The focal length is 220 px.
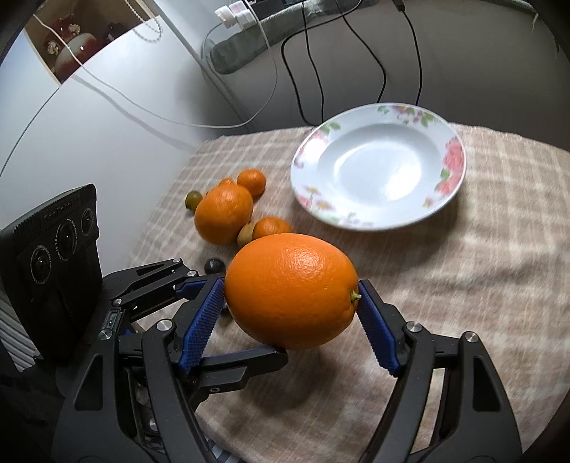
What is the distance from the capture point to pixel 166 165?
448 millimetres

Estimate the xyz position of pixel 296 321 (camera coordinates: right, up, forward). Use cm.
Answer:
(0.4, -4.0, 8.5)

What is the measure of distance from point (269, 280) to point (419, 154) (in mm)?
197

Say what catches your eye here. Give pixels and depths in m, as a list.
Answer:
- greenish fruit [193,199]: 0.323 m
- dark plum [213,265]: 0.221 m
- white flowered plate [377,135]: 0.227 m

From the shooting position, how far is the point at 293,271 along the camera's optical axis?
9.0cm

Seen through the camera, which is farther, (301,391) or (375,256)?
(375,256)

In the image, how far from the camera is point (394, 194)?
18.2cm

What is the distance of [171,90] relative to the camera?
1.321 feet

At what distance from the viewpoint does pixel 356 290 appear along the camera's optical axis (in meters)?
0.100

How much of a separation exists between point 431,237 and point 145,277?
0.229m

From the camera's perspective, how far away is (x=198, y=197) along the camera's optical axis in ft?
1.070

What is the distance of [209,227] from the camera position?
0.708ft

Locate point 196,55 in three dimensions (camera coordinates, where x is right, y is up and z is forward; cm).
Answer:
(-23.7, 44.6, 40.9)

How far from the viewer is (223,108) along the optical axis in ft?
1.752

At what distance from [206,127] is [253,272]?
53.6 cm

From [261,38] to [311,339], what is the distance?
484 millimetres

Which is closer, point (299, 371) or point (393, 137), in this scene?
point (299, 371)

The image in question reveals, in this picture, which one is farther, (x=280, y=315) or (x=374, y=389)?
(x=374, y=389)
